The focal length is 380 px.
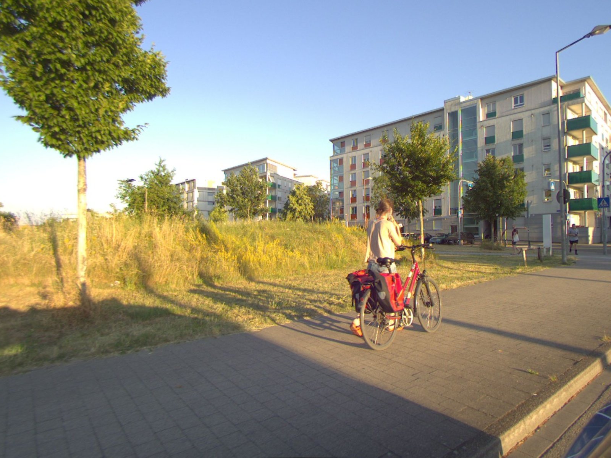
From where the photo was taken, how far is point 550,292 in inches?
316

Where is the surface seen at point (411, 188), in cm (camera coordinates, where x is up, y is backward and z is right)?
(148, -1446, 403)

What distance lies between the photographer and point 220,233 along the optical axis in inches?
497

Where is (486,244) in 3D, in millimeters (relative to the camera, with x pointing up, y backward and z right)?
(-1049, -27478, 13058)

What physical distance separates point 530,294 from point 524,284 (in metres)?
1.55

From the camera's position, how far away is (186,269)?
938cm

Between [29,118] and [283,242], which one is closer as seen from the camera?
[29,118]

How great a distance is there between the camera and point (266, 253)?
12706 millimetres

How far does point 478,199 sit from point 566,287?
66.6 ft

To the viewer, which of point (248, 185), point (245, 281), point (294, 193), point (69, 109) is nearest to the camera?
point (69, 109)

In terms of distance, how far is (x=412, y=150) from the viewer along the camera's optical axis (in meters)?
13.5

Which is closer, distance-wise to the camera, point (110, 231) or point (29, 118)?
point (29, 118)

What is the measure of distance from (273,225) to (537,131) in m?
40.9

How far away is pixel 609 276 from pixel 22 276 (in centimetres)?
1428

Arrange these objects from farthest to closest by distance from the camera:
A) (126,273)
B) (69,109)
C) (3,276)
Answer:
(126,273) → (3,276) → (69,109)

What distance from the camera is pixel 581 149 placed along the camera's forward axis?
40355 millimetres

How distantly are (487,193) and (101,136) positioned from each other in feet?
87.1

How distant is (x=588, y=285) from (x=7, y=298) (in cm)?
1194

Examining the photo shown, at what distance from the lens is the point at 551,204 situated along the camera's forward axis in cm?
4294

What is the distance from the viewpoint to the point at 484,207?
27.1 meters

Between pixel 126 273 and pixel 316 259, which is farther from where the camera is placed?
pixel 316 259

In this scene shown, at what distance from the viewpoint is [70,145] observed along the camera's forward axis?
16.7ft

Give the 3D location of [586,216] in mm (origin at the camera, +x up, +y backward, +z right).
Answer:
(1325, -43875, 32382)
